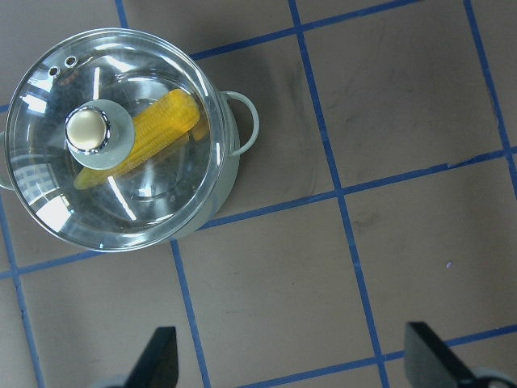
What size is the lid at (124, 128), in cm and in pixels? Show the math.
Real size ≈ 23.9 cm
Edge pixels: (35, 218), (193, 61)
Size in the image = √((193 − 35)² + (218 − 61)²) = 223 px
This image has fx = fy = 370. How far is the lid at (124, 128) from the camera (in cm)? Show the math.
Distance from the camera = focal length × real size / size in the image = 370 × 23.9 / 223 = 39.7 cm
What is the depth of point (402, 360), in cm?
51.2
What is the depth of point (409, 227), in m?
0.512
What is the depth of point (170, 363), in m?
0.134
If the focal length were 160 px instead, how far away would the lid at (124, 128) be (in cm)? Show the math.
Distance from the camera = focal length × real size / size in the image = 160 × 23.9 / 223 = 17.1 cm
